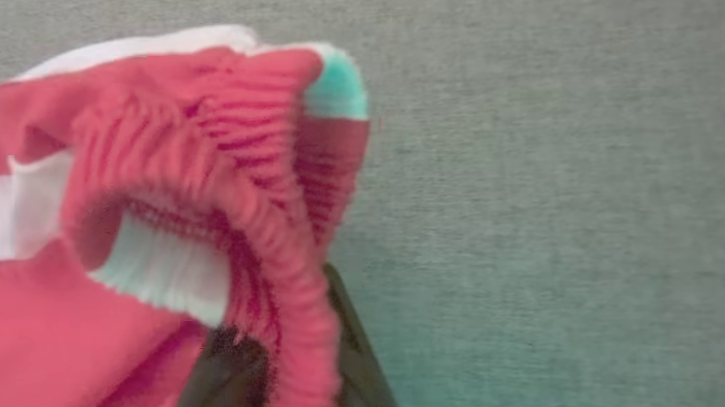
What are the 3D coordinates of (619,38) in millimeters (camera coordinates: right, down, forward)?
(79, -51, 175)

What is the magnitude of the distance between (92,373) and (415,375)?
0.096 metres

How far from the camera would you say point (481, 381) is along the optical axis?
0.147m

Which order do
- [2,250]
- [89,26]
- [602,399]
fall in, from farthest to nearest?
[89,26]
[2,250]
[602,399]

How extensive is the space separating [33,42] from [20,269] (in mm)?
103

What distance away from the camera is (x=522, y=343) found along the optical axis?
149mm

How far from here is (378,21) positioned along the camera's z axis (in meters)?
0.185

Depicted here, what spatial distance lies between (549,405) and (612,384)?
0.017 m

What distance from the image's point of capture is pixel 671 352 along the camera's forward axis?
0.479 ft

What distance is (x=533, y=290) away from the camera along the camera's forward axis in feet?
0.503

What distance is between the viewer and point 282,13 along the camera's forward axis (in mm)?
191

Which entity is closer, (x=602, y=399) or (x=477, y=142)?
(x=602, y=399)

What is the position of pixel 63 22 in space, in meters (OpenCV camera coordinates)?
(-0.126, -0.078, 0.204)

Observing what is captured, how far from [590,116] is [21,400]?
0.198m

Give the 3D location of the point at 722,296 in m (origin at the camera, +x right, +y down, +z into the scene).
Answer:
(0.095, 0.025, 0.149)

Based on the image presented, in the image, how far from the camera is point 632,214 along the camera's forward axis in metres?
0.157

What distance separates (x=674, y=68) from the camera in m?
0.170

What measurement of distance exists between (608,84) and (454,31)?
0.050m

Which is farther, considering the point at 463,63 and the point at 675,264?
the point at 463,63

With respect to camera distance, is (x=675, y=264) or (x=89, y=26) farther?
(x=89, y=26)

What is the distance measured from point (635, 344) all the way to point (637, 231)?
31mm

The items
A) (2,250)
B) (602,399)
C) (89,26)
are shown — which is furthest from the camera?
(89,26)

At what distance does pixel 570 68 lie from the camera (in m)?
0.173
